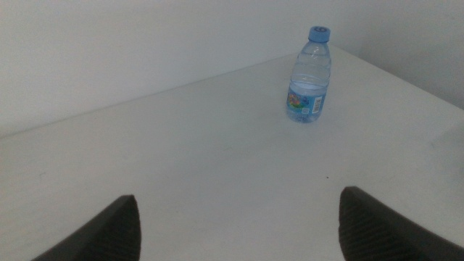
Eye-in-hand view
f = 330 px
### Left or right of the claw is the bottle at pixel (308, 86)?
Right

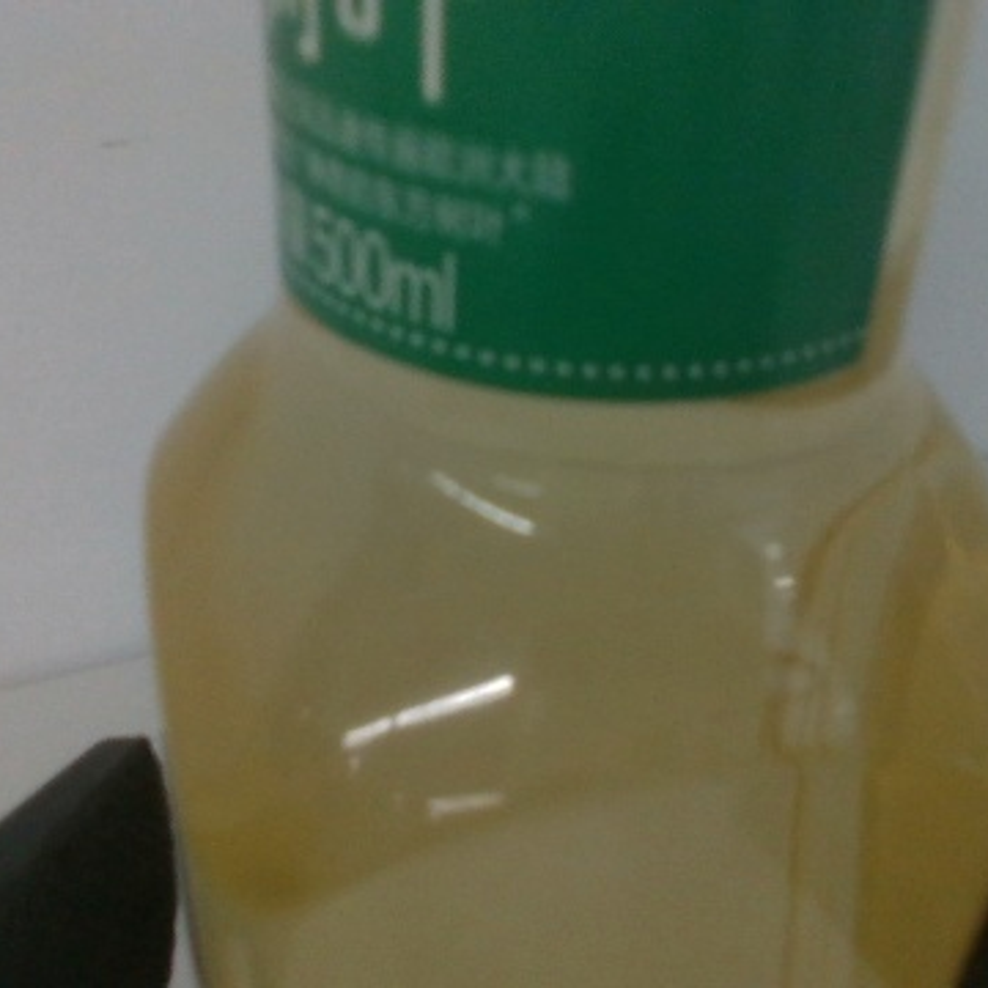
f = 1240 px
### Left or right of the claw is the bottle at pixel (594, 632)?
Right

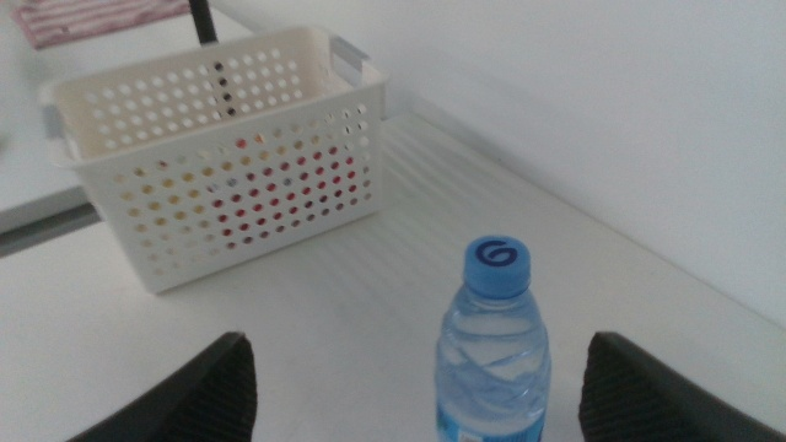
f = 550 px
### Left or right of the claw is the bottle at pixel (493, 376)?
Right

